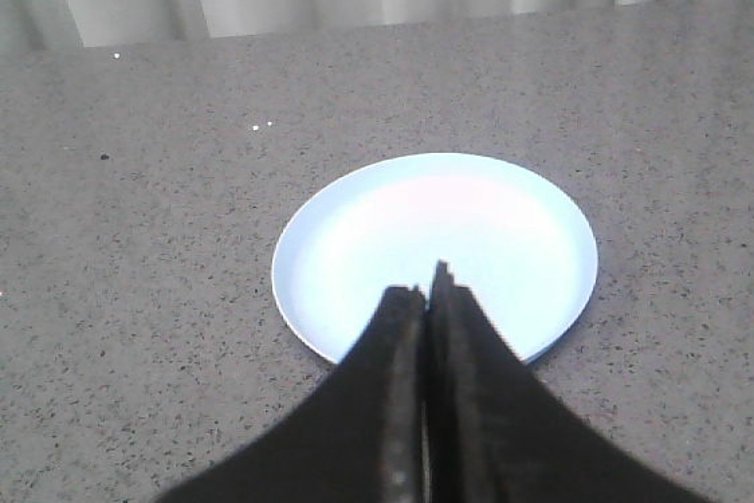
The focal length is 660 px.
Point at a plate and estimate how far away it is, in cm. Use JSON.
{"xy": [511, 234], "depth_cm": 41.5}
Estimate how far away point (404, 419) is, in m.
0.075
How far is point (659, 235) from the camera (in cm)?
40.6
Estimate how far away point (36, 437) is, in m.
0.323
